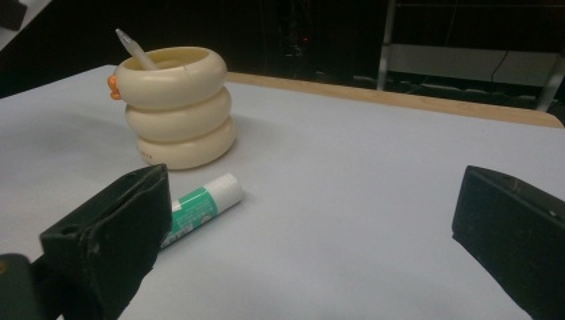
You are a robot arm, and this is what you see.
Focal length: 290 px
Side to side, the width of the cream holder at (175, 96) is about 9.5 centimetres.
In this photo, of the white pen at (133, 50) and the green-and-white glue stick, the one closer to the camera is the green-and-white glue stick.
